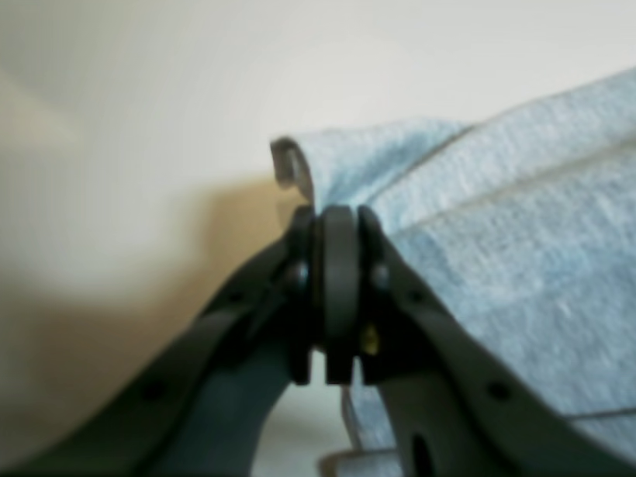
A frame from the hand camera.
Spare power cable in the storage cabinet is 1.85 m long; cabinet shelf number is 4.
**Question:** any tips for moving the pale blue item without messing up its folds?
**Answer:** Support the layers, lift slowly

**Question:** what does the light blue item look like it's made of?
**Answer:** It looks like soft woven or knitted fabric.

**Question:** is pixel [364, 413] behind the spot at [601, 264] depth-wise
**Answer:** yep

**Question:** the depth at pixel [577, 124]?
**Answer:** 160 millimetres

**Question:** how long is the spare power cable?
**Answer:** The spare power cable is 1.85 m long.

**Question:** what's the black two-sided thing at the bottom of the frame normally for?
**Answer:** It's normally used for grasping and holding objects.

